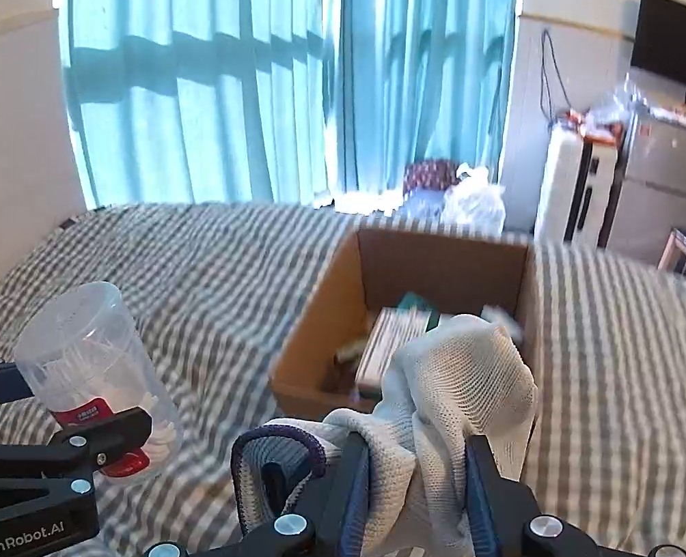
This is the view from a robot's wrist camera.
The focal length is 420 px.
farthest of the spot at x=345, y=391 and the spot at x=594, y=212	The spot at x=594, y=212
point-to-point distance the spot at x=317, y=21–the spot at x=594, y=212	1.61 meters
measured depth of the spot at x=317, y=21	1.85 meters
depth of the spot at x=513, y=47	1.75 meters
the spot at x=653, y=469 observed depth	0.27 meters
